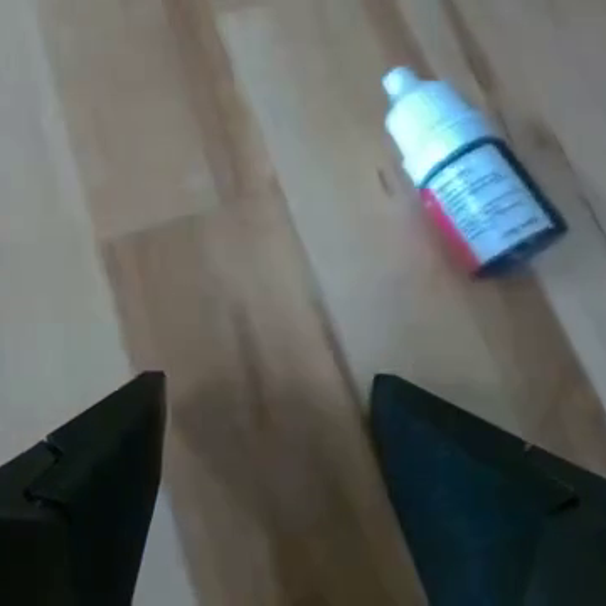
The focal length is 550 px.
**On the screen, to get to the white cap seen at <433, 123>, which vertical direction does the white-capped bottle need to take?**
up

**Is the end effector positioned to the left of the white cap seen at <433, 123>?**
Yes.

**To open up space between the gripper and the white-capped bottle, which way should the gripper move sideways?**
left

